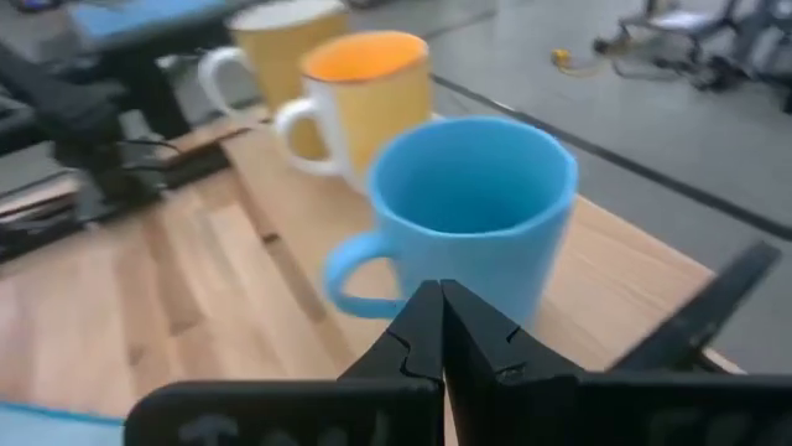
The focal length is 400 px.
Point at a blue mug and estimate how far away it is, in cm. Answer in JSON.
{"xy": [477, 212], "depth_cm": 21.2}
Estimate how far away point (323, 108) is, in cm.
26.1
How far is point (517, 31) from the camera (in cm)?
327.9
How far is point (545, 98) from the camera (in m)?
2.45
